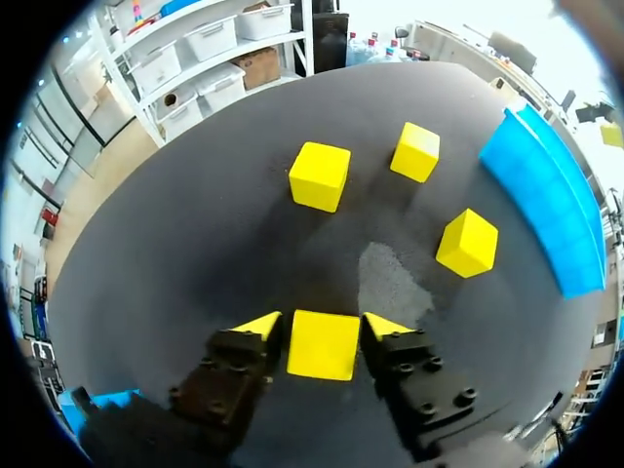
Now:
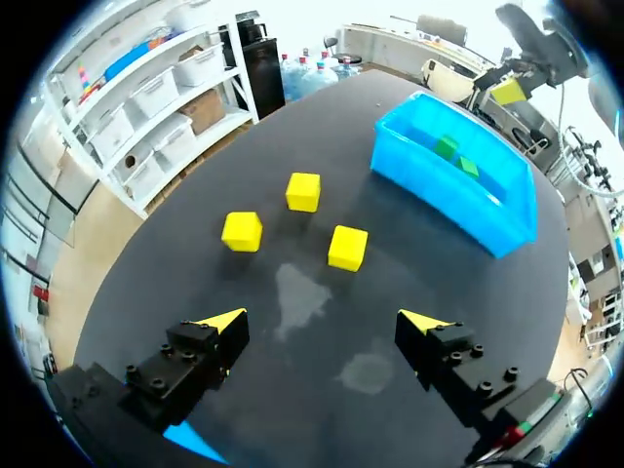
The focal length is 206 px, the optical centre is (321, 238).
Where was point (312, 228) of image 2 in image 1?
[418, 203]
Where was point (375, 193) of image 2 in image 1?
[485, 186]
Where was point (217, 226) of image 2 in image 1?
[274, 163]
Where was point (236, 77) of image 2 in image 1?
[300, 41]
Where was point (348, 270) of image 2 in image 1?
[457, 273]
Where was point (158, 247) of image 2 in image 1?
[175, 177]
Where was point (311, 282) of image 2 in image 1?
[411, 280]
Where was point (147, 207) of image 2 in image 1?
hidden
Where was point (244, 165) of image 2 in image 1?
[324, 102]
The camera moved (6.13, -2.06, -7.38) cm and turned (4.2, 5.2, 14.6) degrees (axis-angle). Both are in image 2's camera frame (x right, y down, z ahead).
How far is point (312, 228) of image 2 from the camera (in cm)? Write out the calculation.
Same point in image 1: (418, 203)
Lens distortion: too large to triangulate
Depth by eye ≈ 22.1 cm
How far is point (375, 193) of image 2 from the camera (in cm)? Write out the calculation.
Same point in image 1: (485, 186)
Lens distortion: too large to triangulate
Depth by eye ≈ 24.1 cm
